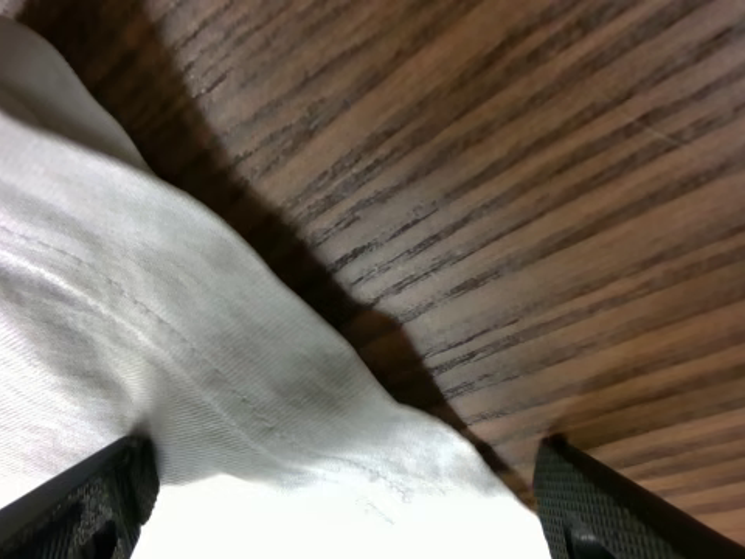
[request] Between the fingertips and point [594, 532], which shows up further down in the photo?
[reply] point [594, 532]
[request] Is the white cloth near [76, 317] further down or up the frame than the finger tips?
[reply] up
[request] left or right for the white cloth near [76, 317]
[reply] left
